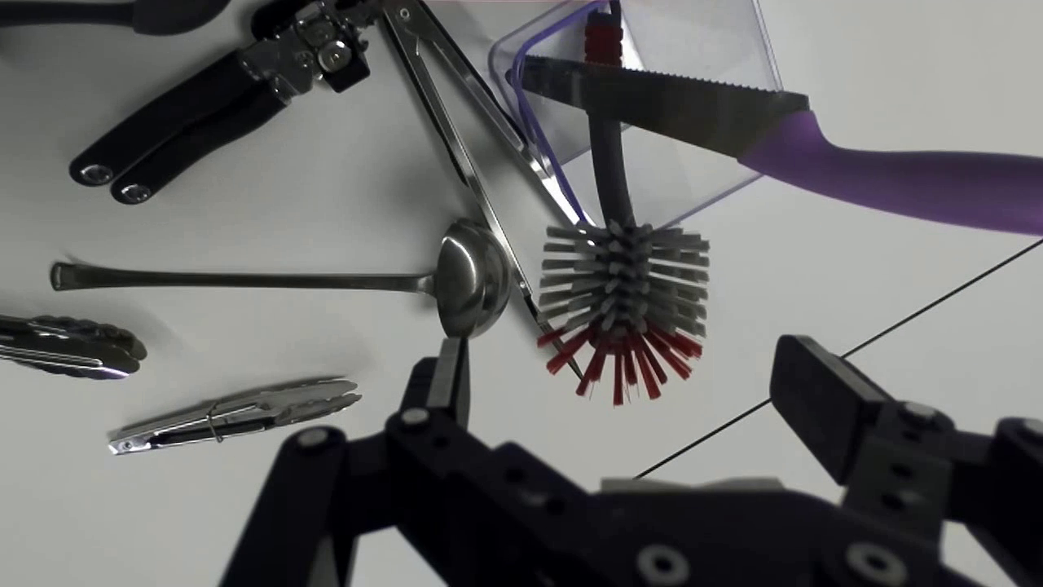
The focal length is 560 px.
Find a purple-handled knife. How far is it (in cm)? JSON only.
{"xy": [975, 190], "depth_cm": 18.8}
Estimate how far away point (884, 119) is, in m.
0.432
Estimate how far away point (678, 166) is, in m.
0.425
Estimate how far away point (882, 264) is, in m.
0.489
